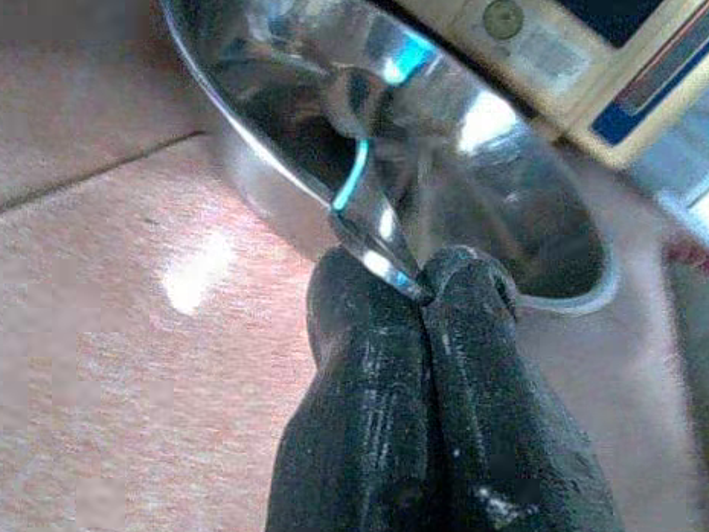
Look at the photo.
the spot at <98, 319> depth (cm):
12.0
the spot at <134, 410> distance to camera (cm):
11.2
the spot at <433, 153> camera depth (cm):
24.6
